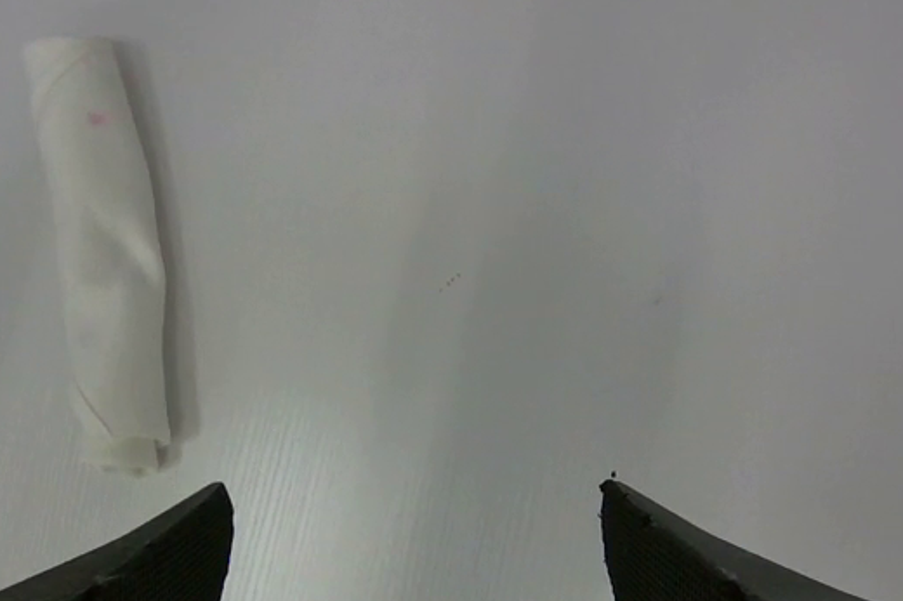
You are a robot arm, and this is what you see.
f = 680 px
* **the white cloth at (110, 263) width (real) (m):** 0.06
* **the white cloth at (110, 263) len (m):** 0.25
* **the white cloth at (110, 263) range from camera (m):** 0.37
